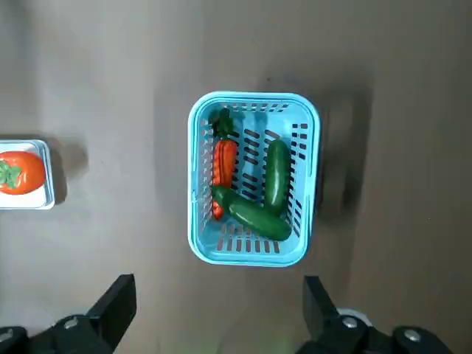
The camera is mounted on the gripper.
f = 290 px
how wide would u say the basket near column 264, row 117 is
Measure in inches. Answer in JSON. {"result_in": 7.8}
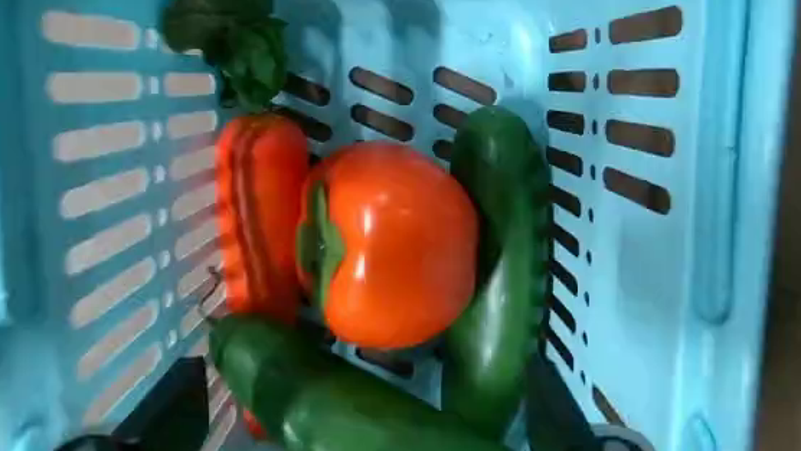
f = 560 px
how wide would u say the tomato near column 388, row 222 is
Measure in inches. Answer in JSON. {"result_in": 2.9}
